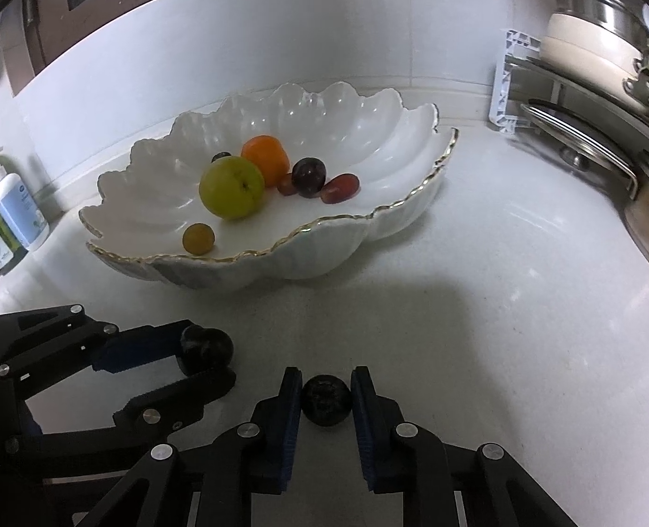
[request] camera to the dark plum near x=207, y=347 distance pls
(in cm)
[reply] ~12.0 centimetres.
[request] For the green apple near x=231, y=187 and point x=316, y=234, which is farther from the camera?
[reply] The green apple near x=231, y=187.
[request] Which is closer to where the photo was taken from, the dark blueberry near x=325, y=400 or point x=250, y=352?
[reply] The dark blueberry near x=325, y=400.
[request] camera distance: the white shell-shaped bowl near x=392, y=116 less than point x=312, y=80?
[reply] Yes.
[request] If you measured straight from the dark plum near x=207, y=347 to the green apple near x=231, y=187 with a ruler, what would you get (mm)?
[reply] ~112 millimetres.
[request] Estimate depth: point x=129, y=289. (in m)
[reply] ~0.190 metres.
